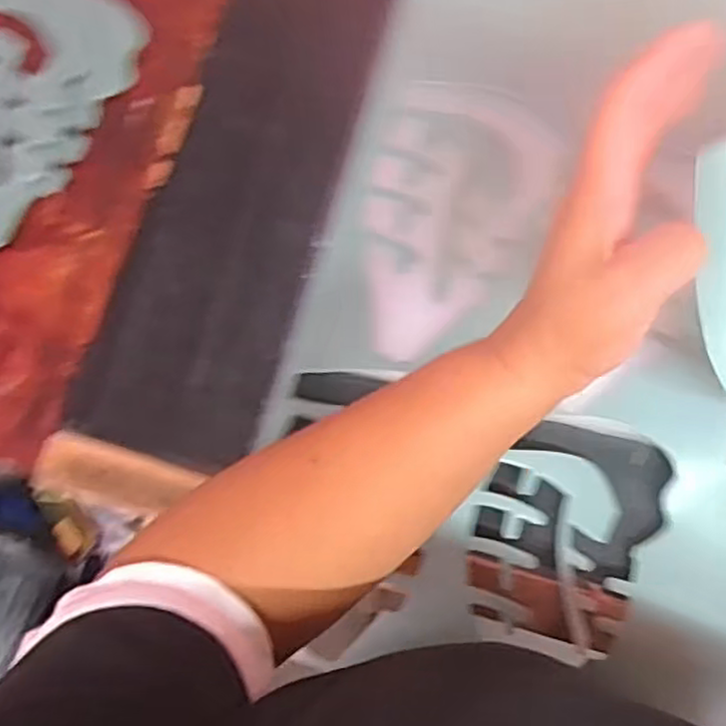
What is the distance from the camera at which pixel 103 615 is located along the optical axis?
276 mm

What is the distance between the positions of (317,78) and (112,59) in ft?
0.455

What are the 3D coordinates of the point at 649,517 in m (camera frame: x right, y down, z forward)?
(0.183, 0.098, 0.420)

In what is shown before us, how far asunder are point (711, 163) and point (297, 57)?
1.166 ft

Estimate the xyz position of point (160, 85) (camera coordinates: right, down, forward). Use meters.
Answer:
(-0.129, -0.182, 0.556)

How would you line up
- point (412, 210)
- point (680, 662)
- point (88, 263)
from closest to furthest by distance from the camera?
point (680, 662)
point (412, 210)
point (88, 263)

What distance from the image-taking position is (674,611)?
0.397m

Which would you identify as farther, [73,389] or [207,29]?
[207,29]

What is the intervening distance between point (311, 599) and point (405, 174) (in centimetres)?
29.5

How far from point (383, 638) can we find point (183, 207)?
315 mm

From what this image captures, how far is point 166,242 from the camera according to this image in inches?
20.56

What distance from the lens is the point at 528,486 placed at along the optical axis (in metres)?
0.429

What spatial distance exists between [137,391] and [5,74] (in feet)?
0.772

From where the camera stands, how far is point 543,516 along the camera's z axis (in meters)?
0.424

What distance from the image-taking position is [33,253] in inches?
21.04

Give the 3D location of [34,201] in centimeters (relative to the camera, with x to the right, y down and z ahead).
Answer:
(-20.9, -9.9, 54.4)

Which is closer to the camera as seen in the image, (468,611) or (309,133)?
(468,611)

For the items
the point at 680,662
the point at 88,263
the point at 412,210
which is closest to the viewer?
the point at 680,662

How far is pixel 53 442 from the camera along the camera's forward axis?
469mm

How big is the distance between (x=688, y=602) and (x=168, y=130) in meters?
0.467

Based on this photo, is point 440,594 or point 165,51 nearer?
point 440,594

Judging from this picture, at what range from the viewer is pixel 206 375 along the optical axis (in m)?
0.495

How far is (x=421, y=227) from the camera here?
479mm
